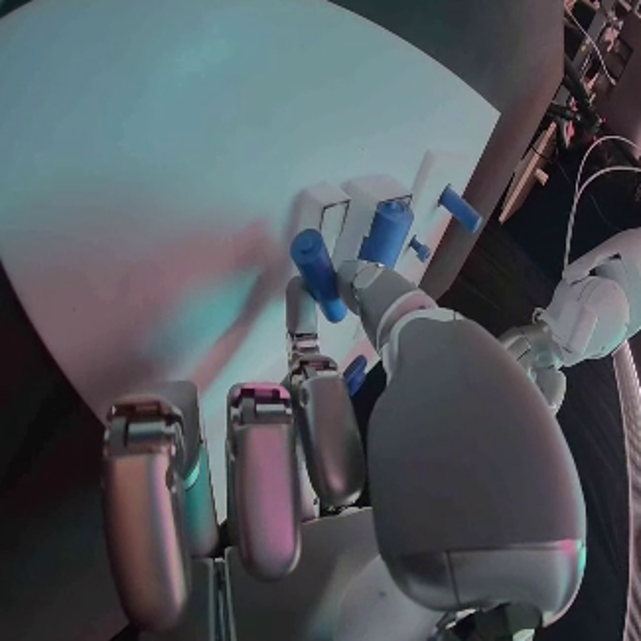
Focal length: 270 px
1. As seen in the photo, which lies farther from the camera: the surface at (529, 263) or the surface at (507, 281)?
The surface at (529, 263).
2. As seen in the photo, which lies farther from the camera: the surface at (200, 326) or the surface at (229, 178)?
The surface at (200, 326).
3. As seen in the photo, which lies farther from the camera: the surface at (521, 121) or the surface at (237, 290)?
The surface at (521, 121).
4. Can you tell how far the surface at (357, 105) is from the camera? Don't use digits.
One hundred seven millimetres.
